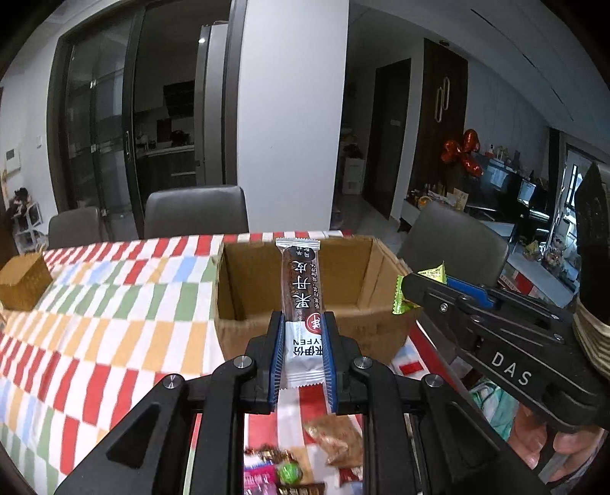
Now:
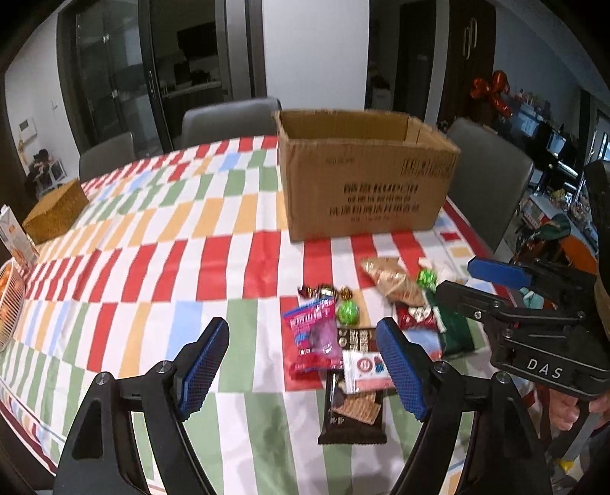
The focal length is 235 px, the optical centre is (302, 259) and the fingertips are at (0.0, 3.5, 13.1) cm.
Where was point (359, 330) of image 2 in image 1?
[299, 488]
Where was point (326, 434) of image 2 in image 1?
out of view
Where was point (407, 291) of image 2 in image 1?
[350, 456]
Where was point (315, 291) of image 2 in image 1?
[258, 452]
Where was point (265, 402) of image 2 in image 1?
out of view
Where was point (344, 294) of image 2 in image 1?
[286, 457]
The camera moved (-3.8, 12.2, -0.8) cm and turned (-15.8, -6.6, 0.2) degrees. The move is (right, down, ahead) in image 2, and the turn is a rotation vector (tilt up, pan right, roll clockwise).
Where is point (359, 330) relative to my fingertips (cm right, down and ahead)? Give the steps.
In image 1: (299, 488)
Lens distortion: too large to triangulate
Depth by eye ~ 22.6 cm
Right of the camera ~ 5.8 cm
Down from the camera ~ 7.3 cm
Offset = (right, down, depth) - fingertips = (5.8, 7.3, 22.6) - (0.0, 3.5, 13.1) = (5.8, 3.8, 9.5) cm
Is that point where the fingertips would close? no
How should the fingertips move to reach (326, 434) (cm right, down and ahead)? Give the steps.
In image 1: out of view, so can't triangulate
Depth by eye ~ 16.0 cm
Right of the camera ~ 2.1 cm
Down from the camera ~ 15.1 cm
Offset = (right, down, depth) - fingertips = (2.1, 15.1, 16.0) - (0.0, 3.5, 13.1) = (2.1, 11.6, 2.9) cm
Is that point where the fingertips would close? no
